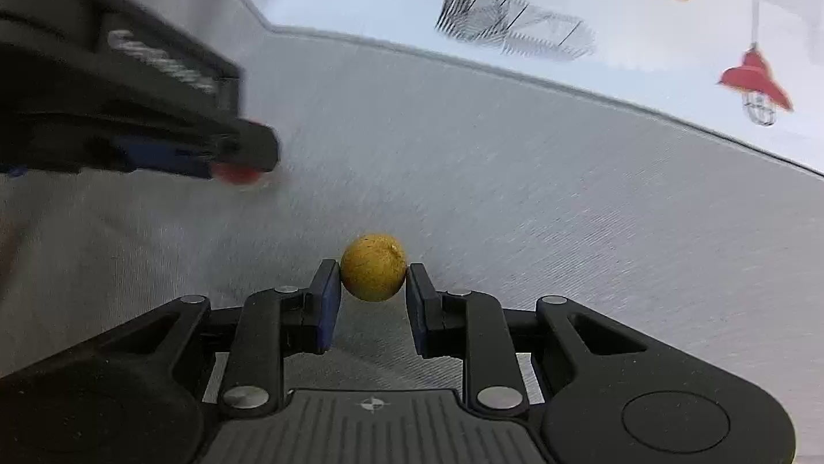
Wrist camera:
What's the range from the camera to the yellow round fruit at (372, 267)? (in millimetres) About 135 millimetres
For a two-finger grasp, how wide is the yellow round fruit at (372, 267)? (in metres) About 0.02 metres
